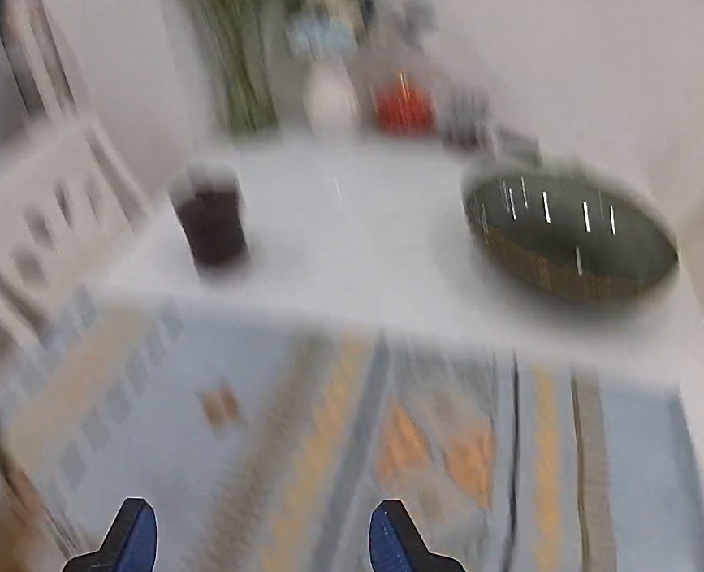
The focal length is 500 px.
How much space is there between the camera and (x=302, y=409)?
1.338ft

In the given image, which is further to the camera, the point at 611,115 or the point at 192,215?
the point at 611,115

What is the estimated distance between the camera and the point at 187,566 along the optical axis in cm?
29.2

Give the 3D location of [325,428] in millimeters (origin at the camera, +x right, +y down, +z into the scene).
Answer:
(-20, 115, 393)

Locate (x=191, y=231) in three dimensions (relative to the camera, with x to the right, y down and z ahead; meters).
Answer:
(-0.171, -0.063, 0.521)

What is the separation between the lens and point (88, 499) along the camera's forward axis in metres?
0.329

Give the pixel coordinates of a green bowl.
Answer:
(569, 236)

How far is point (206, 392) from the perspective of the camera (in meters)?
0.424

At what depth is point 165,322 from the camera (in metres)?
0.499

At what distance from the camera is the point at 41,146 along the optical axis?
1.929 ft

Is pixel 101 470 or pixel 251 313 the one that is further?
pixel 251 313

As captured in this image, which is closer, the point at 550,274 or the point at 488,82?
the point at 550,274

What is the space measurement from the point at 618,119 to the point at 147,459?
2.921 ft

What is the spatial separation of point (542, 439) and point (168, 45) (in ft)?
2.436

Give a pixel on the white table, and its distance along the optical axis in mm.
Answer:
(334, 232), 625 mm

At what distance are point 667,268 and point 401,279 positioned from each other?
31.0 centimetres

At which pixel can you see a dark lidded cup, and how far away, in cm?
(212, 216), 50.0 cm

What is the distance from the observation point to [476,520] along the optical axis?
12.79 inches

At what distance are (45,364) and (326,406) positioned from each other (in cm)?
30.4

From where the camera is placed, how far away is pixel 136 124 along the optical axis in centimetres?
80.6
